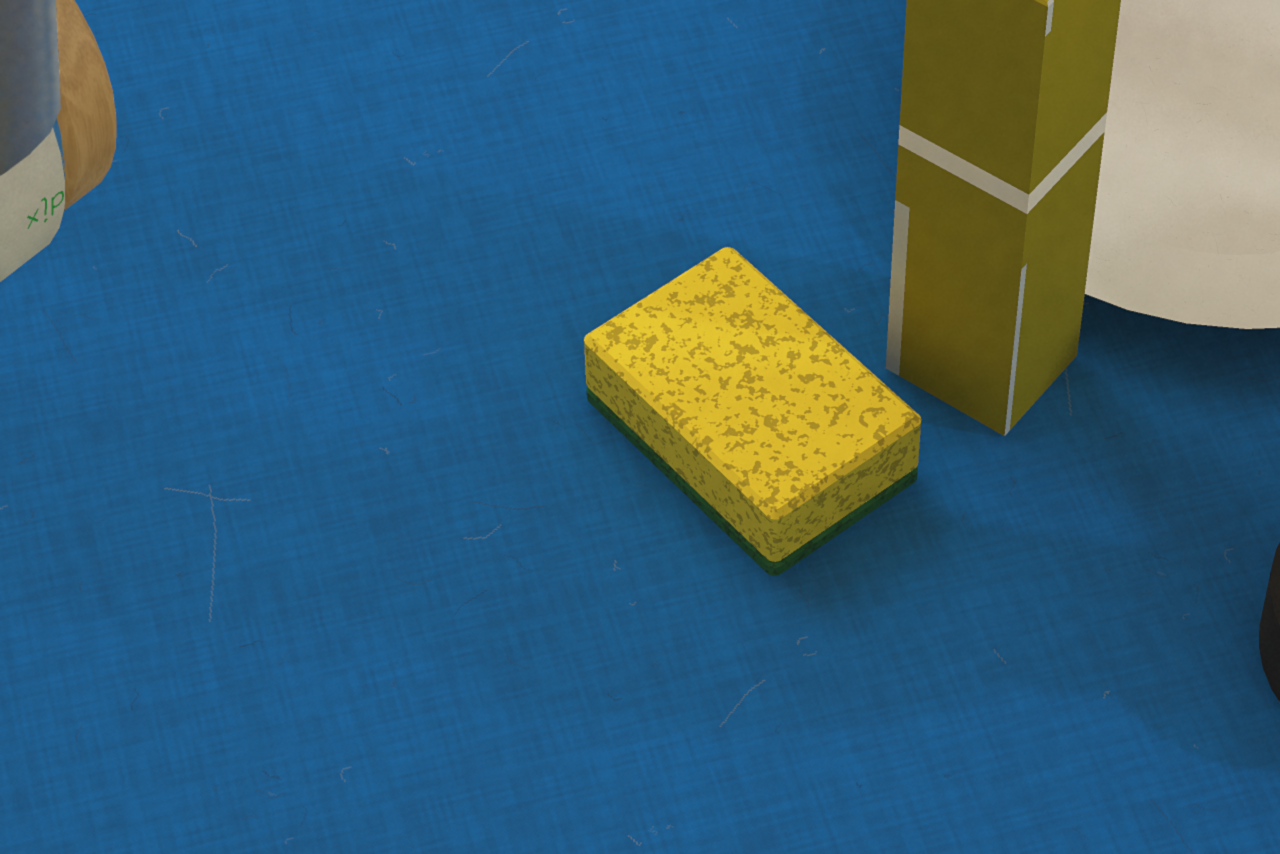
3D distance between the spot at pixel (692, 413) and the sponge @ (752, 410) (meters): 0.017
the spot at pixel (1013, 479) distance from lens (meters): 1.042
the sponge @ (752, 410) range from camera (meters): 1.021
